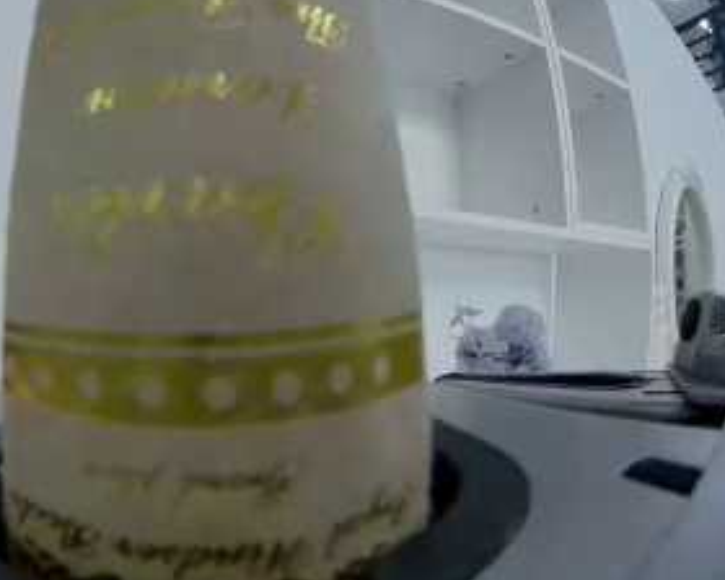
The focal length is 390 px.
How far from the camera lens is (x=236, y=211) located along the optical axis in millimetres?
36

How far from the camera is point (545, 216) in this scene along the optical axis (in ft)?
2.22

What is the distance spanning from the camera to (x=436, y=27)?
22.47 inches

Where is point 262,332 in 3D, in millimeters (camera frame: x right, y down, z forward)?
(-9, 4, 37)

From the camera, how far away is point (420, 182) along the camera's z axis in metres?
0.79

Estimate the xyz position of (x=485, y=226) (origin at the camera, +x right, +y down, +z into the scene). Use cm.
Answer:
(16.5, -7.9, 54.9)

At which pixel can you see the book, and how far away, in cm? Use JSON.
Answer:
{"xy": [211, 203], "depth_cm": 3.5}

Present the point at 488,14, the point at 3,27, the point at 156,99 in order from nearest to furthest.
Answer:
the point at 156,99 < the point at 3,27 < the point at 488,14

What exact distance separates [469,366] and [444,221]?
0.726 feet

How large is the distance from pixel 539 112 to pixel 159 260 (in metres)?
0.77

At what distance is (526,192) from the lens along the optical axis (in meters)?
0.71

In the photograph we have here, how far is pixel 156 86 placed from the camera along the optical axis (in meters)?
0.03

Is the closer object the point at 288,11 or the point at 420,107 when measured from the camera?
the point at 288,11

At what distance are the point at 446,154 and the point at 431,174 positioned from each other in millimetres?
65

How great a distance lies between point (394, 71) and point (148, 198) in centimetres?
79.3

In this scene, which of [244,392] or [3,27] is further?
[3,27]

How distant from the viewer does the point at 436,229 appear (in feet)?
1.95

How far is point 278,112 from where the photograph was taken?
0.123 feet
